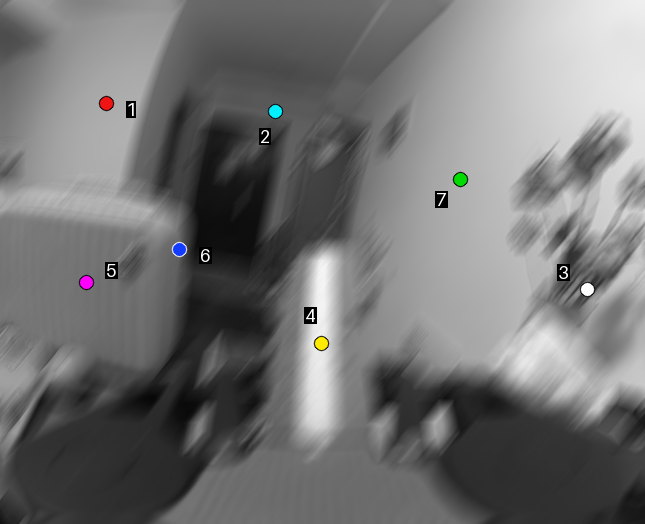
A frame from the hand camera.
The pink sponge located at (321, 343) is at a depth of one hundred millimetres.
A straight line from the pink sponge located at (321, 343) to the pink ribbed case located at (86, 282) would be three hundred seventy-four millimetres long.
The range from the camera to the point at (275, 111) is four thousand three hundred thirty-nine millimetres.
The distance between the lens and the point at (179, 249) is four hundred seven millimetres.
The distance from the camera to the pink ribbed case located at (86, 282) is three hundred twenty-five millimetres.
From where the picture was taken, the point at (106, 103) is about two thousand millimetres away.
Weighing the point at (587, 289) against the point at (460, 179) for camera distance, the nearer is the point at (587, 289).
